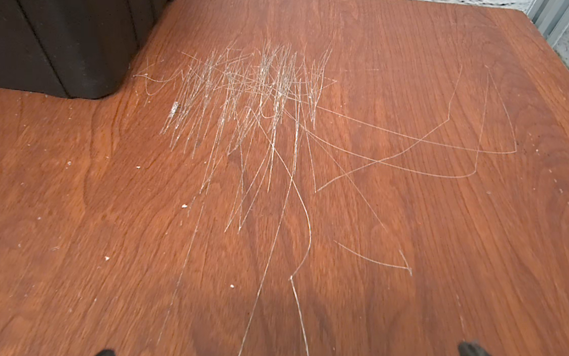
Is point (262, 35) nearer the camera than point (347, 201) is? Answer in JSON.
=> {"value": false}
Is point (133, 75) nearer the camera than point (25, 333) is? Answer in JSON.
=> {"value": false}
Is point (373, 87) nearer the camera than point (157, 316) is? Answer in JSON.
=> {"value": false}
